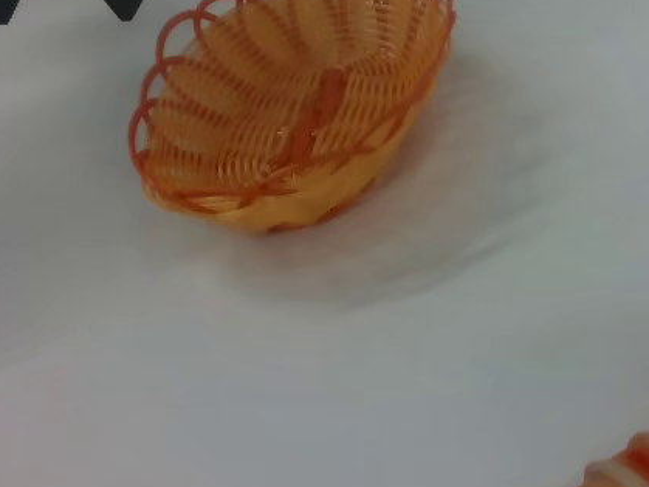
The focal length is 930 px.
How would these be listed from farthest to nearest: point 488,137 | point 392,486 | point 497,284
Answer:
point 488,137
point 497,284
point 392,486

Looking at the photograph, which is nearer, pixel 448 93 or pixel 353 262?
pixel 353 262

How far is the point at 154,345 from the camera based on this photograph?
0.360 metres

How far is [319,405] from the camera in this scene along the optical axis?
319 mm

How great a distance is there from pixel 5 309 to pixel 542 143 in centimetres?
23.4

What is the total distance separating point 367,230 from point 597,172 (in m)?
0.096

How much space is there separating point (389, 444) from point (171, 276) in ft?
0.425

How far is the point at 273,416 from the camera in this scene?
321 millimetres

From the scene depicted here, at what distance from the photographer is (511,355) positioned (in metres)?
0.316

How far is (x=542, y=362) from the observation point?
1.021ft

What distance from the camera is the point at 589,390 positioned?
29.9 cm

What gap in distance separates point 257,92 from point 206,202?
11.3 centimetres

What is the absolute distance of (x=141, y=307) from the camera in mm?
377

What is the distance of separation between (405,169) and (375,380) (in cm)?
11.6

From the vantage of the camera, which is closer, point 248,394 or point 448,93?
point 248,394

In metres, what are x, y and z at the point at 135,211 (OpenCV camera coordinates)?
(-0.084, -0.014, 0.425)

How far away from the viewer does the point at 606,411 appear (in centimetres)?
29.2

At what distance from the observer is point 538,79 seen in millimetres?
433

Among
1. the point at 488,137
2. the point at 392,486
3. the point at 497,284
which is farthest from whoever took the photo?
the point at 488,137

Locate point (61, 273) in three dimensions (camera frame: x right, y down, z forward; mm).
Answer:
(-111, 12, 404)

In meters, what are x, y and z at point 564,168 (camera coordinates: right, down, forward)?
(0.099, -0.031, 0.382)

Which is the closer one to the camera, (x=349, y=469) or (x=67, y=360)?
(x=349, y=469)

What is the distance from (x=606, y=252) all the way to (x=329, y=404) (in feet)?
0.382
